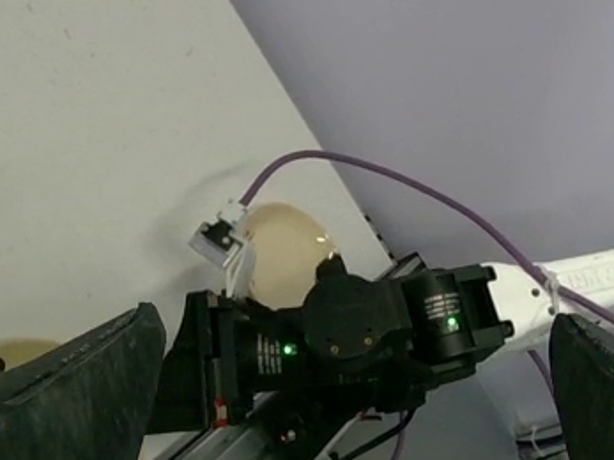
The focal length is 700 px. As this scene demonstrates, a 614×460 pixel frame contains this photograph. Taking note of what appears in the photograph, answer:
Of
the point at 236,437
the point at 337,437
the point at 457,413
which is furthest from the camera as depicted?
the point at 457,413

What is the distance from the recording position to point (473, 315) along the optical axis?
0.494 meters

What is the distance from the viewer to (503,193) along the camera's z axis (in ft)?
2.709

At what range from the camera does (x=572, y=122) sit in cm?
75.7

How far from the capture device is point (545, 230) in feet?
2.663

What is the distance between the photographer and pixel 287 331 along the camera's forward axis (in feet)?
1.667

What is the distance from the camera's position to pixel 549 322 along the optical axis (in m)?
0.502

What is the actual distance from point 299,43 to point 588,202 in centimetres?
41.6

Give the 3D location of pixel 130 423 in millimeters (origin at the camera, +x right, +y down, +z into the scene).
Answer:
(-33, 37, 135)

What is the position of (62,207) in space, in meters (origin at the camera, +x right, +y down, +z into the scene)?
(-0.200, -0.018, 0.597)

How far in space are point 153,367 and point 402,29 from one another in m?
0.747

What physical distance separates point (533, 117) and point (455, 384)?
34.3cm

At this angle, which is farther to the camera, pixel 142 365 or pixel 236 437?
pixel 236 437

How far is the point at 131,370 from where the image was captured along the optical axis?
0.136 metres

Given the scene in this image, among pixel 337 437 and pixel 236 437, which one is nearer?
pixel 236 437

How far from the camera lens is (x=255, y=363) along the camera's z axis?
502 mm

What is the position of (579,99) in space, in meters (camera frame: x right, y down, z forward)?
(0.304, -0.145, 0.746)

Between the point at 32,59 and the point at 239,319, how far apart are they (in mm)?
319

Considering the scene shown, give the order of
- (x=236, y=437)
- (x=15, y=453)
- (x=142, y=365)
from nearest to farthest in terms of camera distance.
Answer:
1. (x=15, y=453)
2. (x=142, y=365)
3. (x=236, y=437)

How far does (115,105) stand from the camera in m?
0.686

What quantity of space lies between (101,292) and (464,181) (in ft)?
1.512

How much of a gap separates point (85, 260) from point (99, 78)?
19.8cm
